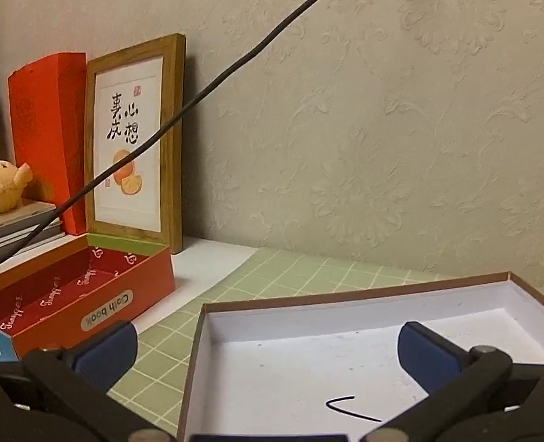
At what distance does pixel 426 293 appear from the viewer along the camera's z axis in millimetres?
381

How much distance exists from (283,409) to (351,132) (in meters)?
0.366

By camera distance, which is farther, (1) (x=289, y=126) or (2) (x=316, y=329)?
(1) (x=289, y=126)

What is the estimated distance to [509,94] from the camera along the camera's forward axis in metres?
0.408

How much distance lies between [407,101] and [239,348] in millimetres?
355

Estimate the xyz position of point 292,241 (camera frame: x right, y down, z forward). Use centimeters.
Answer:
(3.0, 3.2, 61.8)

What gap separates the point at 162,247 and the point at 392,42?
15.36 inches

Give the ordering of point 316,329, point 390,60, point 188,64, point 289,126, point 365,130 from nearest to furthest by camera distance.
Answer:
1. point 316,329
2. point 390,60
3. point 365,130
4. point 289,126
5. point 188,64

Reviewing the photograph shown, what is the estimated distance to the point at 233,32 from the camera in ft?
1.853

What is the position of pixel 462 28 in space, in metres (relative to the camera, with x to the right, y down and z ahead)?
(0.231, -0.234, 0.411)

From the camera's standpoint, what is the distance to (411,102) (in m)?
0.473

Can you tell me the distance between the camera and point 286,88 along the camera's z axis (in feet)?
1.809

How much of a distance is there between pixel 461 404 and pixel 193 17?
659 mm

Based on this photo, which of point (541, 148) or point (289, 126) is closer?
point (541, 148)

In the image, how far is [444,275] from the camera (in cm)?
49.0

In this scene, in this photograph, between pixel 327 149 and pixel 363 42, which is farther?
pixel 327 149

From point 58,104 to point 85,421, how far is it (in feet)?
2.502

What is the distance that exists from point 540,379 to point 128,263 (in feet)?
1.729

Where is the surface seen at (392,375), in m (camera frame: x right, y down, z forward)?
(0.104, 0.132, 0.318)

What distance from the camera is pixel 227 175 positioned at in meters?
0.644

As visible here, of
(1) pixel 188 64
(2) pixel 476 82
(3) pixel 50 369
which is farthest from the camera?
(1) pixel 188 64

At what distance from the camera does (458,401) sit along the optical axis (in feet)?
0.230

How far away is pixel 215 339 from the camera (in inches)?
15.02
